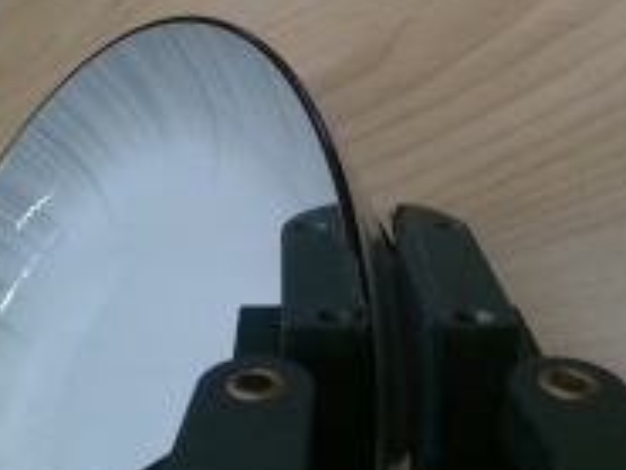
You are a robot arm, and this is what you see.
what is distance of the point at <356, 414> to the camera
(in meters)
About 0.078 m
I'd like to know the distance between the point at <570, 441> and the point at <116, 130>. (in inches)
About 6.1 in
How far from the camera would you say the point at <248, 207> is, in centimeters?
About 17.2 cm
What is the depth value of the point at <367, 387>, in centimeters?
About 7.8 cm
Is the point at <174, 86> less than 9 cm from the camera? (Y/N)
N
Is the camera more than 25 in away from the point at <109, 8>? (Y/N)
N
